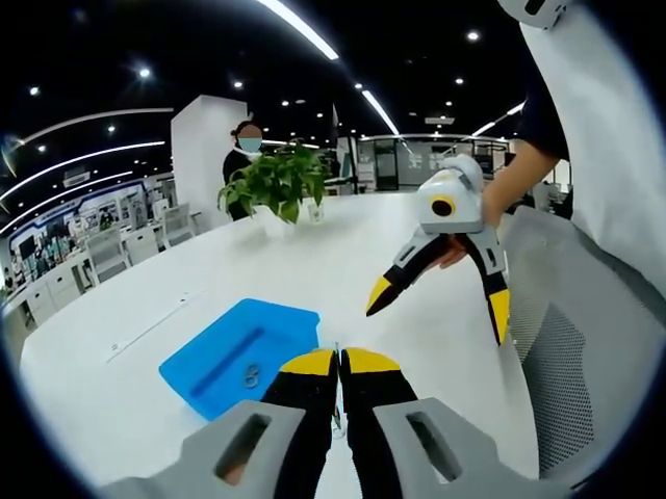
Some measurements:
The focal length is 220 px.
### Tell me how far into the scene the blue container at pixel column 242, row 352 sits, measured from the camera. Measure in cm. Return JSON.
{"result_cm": 24.7}

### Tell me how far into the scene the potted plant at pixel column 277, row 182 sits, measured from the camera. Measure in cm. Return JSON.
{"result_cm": 64.7}

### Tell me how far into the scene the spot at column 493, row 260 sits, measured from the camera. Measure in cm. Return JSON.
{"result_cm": 18.1}

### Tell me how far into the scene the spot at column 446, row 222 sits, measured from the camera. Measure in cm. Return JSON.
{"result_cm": 21.8}

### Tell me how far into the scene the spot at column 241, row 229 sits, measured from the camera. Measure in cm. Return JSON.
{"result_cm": 98.9}

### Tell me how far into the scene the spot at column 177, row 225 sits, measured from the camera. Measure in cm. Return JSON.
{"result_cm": 221.9}

